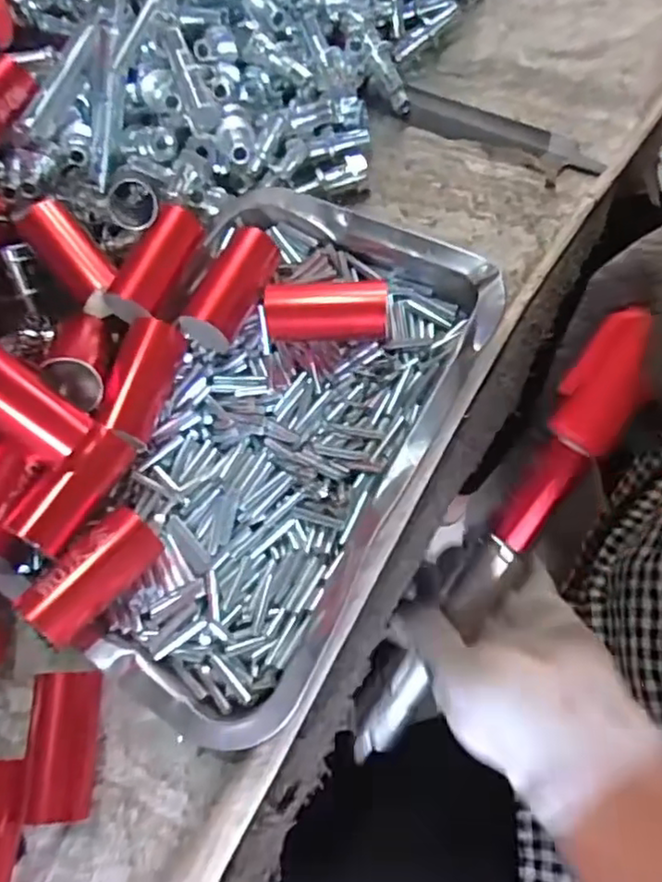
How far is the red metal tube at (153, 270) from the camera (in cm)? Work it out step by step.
Edges: (188, 209), (121, 320)
Actual size ≈ 6.9 cm
Size in the image = √((188 - 121)² + (320 - 209)²) = 130 px
Focal length ≈ 650 px
Distance from the camera = focal length · actual size / size in the image = 650 · 6.9 / 130 = 34.5 cm
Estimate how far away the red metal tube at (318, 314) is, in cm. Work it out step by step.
Edges: (264, 313), (388, 310)
Actual size ≈ 6.4 cm
Size in the image = √((388 - 264)² + (313 - 310)²) = 124 px
Distance from the camera = focal length · actual size / size in the image = 650 · 6.4 / 124 = 33.5 cm
